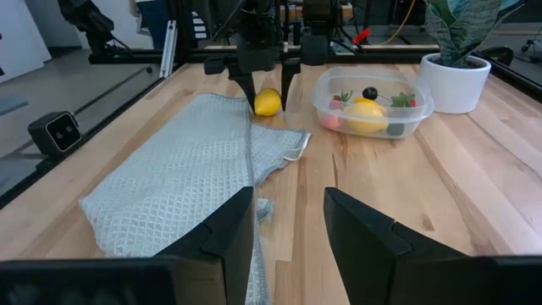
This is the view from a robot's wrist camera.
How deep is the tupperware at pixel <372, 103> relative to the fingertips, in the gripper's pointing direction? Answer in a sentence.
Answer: Projected onto the approach axis, the distance from the fingertips to the tupperware at pixel <372, 103> comes to 11.1 in.
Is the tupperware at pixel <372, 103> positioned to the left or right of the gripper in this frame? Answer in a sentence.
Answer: From the hand's current position, the tupperware at pixel <372, 103> is to the right.
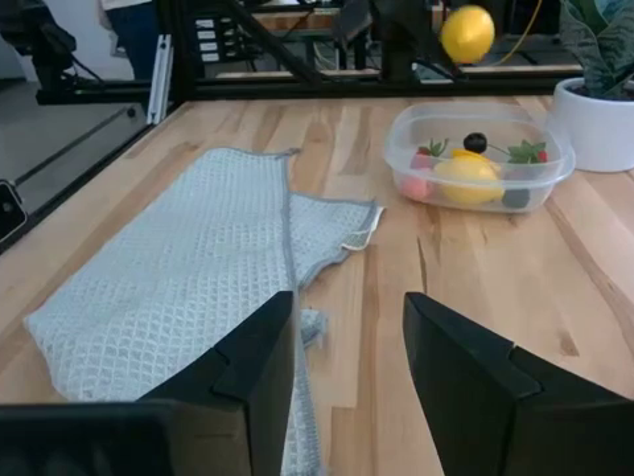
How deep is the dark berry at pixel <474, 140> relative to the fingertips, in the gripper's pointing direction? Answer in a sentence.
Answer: Projected onto the approach axis, the distance from the fingertips to the dark berry at pixel <474, 140> comes to 14.8 in.
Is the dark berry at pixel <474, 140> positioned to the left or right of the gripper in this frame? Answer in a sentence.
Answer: From the hand's current position, the dark berry at pixel <474, 140> is to the right.
